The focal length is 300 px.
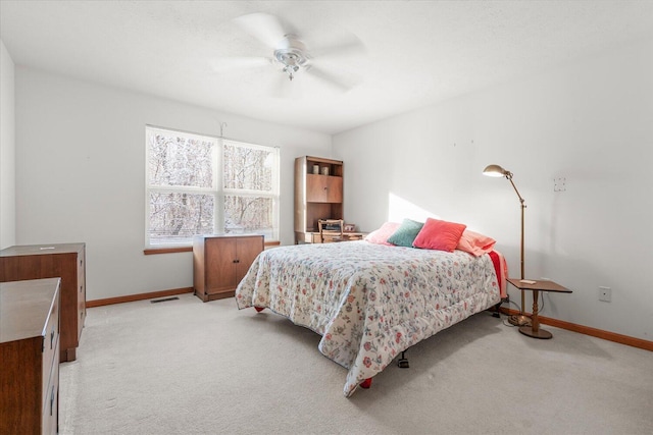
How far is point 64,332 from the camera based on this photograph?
6.86 ft

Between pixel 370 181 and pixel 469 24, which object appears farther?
pixel 370 181

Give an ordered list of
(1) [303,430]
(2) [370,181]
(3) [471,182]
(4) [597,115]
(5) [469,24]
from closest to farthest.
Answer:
1. (1) [303,430]
2. (5) [469,24]
3. (4) [597,115]
4. (3) [471,182]
5. (2) [370,181]

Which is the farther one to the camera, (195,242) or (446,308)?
(195,242)

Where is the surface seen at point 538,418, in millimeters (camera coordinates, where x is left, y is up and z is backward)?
(-1095, -1039, -1561)

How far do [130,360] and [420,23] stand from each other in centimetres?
323

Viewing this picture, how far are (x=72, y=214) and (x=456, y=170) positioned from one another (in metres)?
4.33

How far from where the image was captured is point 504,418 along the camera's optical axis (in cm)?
156

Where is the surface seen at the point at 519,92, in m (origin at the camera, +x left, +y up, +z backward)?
(-2.02, 1.31, -3.15)

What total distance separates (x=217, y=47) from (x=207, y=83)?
0.79 metres

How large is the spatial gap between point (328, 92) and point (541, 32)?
2.02 m

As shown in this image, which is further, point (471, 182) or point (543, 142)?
point (471, 182)

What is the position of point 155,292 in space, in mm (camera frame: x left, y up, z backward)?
(2103, -929, -3713)

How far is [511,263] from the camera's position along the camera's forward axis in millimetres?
3199

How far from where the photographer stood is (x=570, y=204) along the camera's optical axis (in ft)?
9.21

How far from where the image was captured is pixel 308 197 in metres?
4.75

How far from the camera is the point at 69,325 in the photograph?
6.94 feet

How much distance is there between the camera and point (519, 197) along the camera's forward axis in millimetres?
2906

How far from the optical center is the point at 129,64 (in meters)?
2.88

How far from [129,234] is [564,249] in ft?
15.2

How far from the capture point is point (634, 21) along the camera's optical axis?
7.31ft

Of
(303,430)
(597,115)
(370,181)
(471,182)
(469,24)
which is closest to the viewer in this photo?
(303,430)

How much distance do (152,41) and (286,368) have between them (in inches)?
109
